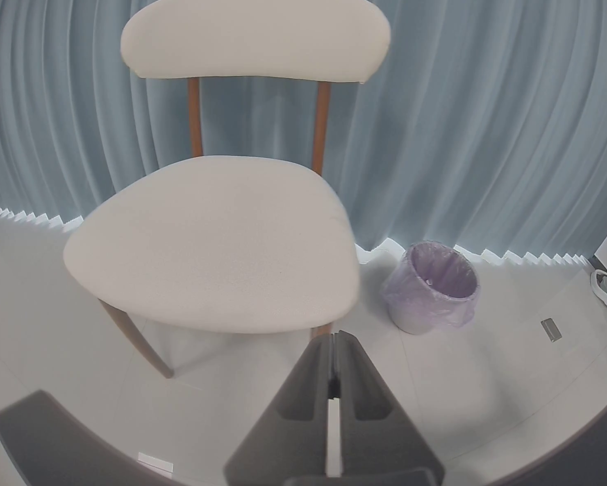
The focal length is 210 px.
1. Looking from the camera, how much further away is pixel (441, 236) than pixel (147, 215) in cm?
Measured from the camera, pixel (441, 236) sits behind pixel (147, 215) by 61.6 cm.
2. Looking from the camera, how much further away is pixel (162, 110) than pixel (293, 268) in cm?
Measured from the camera, pixel (162, 110) sits behind pixel (293, 268) by 26.0 cm.
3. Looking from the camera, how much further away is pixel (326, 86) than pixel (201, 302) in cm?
Measured from the camera, pixel (326, 86) sits behind pixel (201, 302) by 18.7 cm.
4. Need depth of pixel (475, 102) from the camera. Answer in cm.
In camera coordinates, pixel (475, 102) has a depth of 42.6 cm.
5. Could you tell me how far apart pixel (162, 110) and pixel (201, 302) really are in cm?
As the crow flies, pixel (162, 110) to pixel (201, 302) is 60.2 cm.
